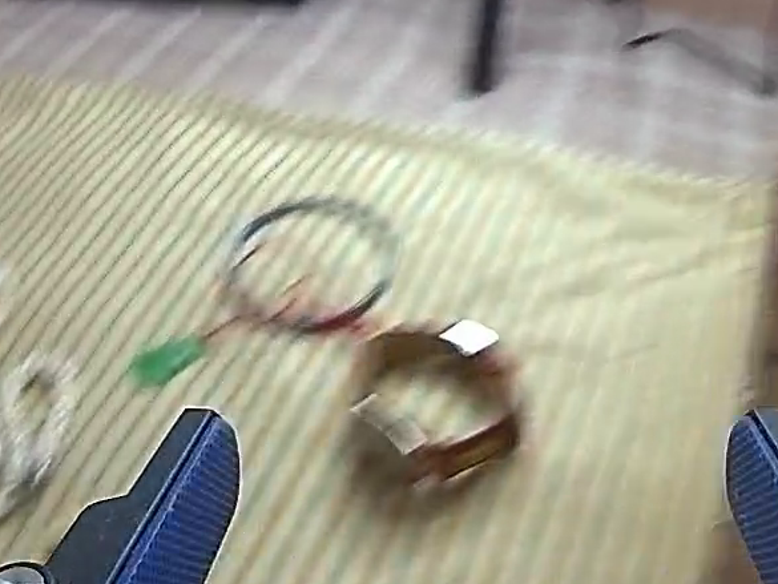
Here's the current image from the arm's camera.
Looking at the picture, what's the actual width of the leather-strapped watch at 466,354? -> 5.6 cm
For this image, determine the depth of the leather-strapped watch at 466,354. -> 28.8 cm
